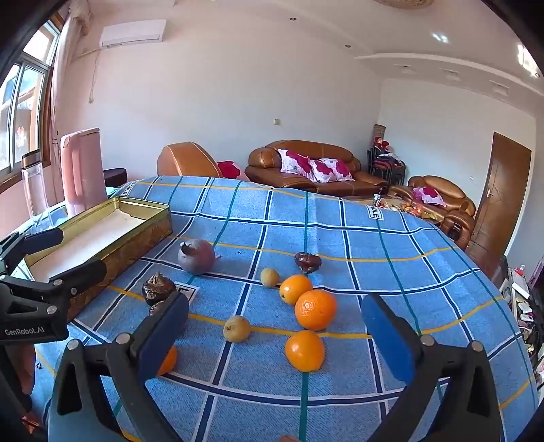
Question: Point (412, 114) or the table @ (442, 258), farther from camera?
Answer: point (412, 114)

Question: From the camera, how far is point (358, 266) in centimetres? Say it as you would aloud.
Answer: thirty-two centimetres

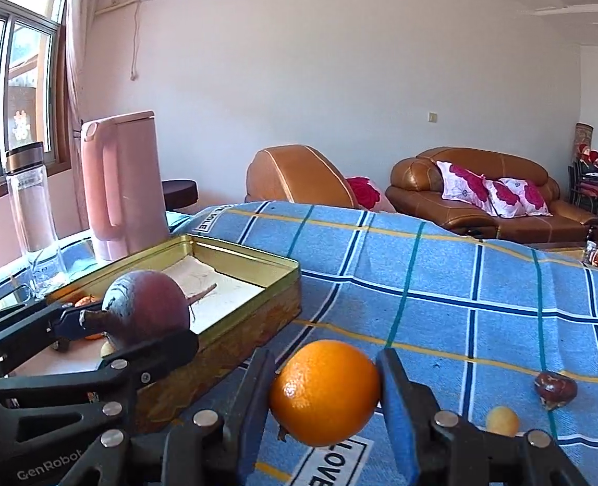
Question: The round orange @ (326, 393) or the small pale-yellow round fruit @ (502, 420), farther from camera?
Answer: the small pale-yellow round fruit

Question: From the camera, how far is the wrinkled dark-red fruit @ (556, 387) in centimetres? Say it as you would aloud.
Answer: sixteen centimetres

